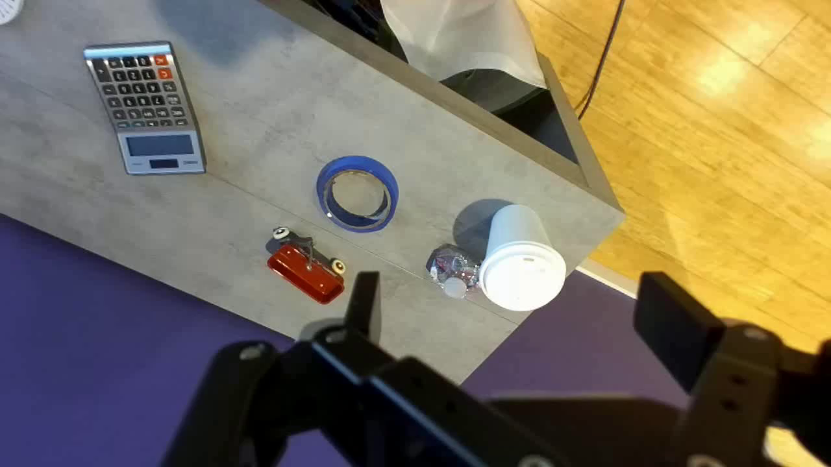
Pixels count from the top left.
[request] Trimming the picture strip by strip from its bottom, does the white coffee cup survive longer than the calculator?
[reply] no
[request] On the horizontal interval spanning the centers of the white coffee cup and the calculator, which end, left or right, is the white coffee cup at?
[reply] right
[request] Suppose the picture is spun 180°: on which side of the blue tape roll does the calculator land, left or right?
[reply] right
[request] If a robot told to pick up whichever of the white coffee cup or the blue tape roll is on the left grabbed the wrong one, which did it grab?
[reply] the white coffee cup
